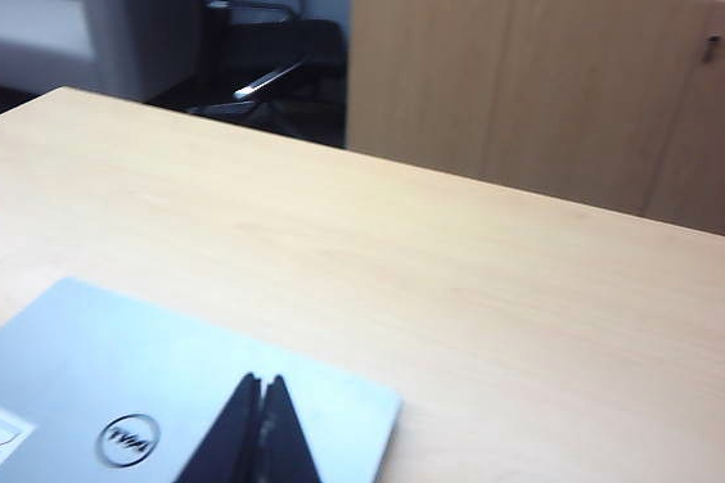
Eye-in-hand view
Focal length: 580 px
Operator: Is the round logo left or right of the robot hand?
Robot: left
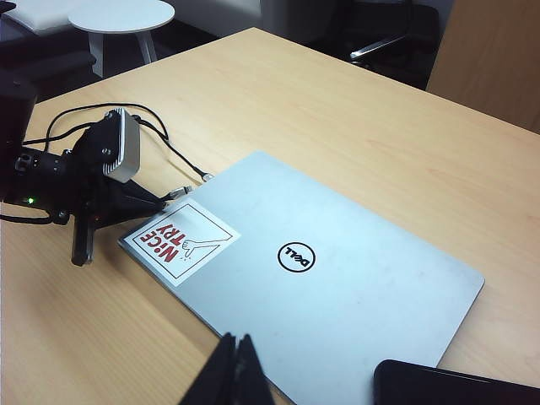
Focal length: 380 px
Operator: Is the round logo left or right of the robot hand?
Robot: right
